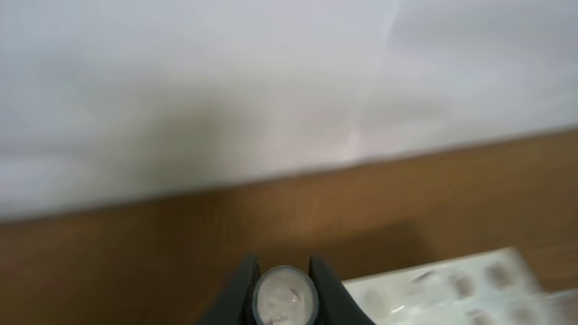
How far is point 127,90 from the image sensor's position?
0.207 meters

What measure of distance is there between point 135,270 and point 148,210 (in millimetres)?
65

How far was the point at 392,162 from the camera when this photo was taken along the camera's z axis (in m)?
0.364

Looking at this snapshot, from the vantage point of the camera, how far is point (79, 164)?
25.5cm

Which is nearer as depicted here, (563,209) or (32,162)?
(32,162)

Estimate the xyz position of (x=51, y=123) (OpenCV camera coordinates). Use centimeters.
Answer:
(-17.3, -3.0, 21.5)

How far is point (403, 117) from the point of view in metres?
0.299

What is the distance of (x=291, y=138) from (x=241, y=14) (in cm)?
13.0

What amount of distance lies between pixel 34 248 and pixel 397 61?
393mm

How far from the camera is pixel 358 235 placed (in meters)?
0.314

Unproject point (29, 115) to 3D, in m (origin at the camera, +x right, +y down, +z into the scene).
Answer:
(-0.181, -0.034, 0.206)

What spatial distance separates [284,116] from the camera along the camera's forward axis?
0.856 feet

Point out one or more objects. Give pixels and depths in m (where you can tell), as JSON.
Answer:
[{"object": "test tube", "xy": [284, 296]}, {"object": "rack", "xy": [452, 288], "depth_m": 0.199}]

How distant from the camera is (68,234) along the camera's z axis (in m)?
0.307

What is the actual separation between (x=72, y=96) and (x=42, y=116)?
32mm

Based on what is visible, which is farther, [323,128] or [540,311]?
[323,128]

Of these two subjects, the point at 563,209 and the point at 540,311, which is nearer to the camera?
the point at 540,311

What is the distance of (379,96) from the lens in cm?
26.6
